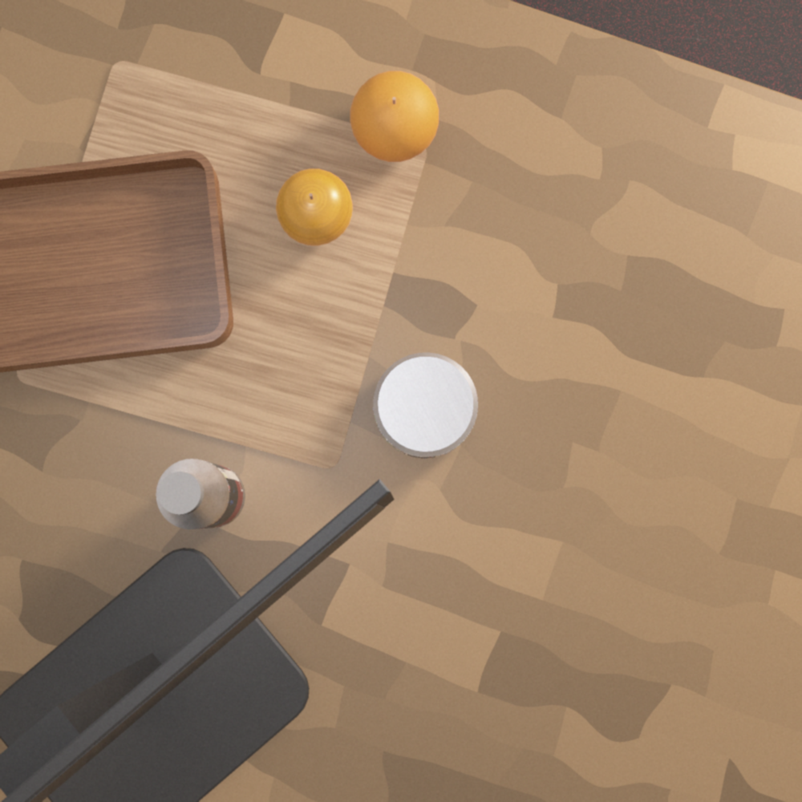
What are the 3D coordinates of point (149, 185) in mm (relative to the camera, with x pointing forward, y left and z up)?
(1012, 213, 182)

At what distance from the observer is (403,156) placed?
0.977 metres

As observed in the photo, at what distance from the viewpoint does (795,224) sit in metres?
1.014

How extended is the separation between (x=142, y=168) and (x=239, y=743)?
1.579 ft

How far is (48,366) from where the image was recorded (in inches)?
39.39

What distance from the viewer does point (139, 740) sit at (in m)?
0.965

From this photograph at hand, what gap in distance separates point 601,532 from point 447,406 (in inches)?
6.58

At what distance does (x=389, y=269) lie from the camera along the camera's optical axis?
1.009 metres

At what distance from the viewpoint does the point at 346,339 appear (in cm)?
100.3

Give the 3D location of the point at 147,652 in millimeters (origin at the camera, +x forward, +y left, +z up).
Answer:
(971, 206, -204)

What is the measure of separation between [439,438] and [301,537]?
143 millimetres

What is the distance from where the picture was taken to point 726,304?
3.307 ft

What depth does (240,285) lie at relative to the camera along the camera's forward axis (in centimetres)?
100.7

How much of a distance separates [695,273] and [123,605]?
1.806 feet
